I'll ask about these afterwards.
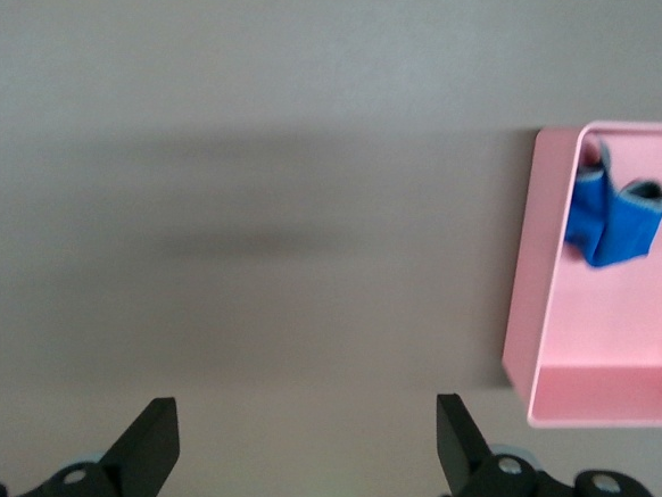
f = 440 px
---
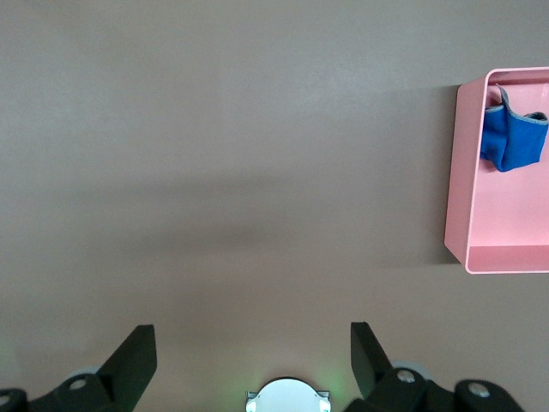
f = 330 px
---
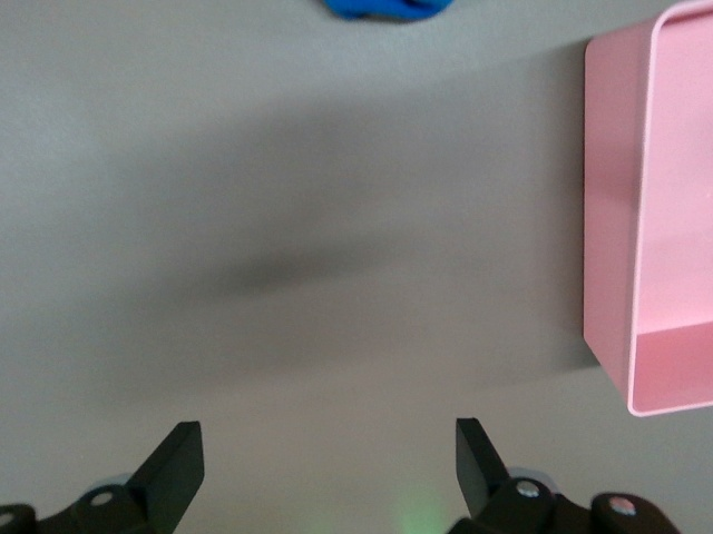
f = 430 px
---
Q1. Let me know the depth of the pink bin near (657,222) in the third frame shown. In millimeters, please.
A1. 410mm

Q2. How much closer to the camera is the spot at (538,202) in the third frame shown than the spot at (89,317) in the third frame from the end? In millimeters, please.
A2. 142mm

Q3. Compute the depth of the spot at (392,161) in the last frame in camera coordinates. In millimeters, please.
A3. 385mm

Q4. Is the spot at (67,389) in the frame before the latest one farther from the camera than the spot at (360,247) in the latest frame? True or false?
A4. false

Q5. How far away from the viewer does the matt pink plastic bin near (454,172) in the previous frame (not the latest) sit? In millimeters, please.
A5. 596mm

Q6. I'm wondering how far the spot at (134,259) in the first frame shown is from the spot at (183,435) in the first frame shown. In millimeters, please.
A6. 255mm

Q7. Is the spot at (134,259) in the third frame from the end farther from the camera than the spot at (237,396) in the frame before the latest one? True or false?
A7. false

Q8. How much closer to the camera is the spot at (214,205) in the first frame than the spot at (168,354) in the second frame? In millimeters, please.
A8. 234mm

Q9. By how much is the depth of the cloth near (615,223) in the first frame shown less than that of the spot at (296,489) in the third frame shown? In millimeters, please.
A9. 114mm

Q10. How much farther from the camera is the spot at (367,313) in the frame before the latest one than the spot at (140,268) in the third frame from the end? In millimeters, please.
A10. 165mm

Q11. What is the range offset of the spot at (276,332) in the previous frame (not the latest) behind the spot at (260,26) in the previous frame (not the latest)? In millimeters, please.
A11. 141mm

